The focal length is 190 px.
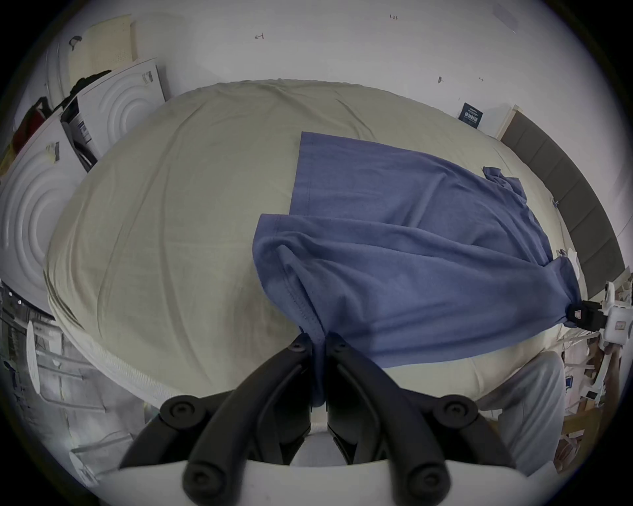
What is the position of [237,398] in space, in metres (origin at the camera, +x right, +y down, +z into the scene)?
(-0.027, 0.050, 0.048)

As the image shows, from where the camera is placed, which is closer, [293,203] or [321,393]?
[321,393]

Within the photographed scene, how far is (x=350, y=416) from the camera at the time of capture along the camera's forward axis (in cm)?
6.1

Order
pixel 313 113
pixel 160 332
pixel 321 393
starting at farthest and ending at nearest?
pixel 313 113 > pixel 160 332 > pixel 321 393

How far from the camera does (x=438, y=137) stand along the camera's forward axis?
0.379 meters

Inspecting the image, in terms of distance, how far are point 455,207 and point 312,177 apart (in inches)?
8.41

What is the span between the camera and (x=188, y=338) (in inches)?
5.23

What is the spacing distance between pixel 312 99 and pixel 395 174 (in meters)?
0.370

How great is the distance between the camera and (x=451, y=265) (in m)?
0.167

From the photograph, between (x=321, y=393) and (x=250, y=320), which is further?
(x=250, y=320)

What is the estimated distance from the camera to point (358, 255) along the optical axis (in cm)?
16.3

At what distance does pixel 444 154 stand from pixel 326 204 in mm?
345

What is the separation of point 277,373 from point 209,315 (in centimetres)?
11.3

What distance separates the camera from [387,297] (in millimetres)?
148

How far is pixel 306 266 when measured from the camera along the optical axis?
0.149m

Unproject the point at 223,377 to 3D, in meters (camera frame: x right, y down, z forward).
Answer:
(-0.078, 0.104, 0.123)

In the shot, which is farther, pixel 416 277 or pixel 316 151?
pixel 316 151

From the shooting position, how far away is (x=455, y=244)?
0.178 metres

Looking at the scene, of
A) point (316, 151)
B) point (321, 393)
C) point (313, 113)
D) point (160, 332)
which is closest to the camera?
point (321, 393)

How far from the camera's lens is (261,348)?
5.41 inches

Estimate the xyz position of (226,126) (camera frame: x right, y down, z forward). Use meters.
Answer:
(-0.188, -0.264, 0.300)

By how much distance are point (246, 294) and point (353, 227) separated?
120 millimetres
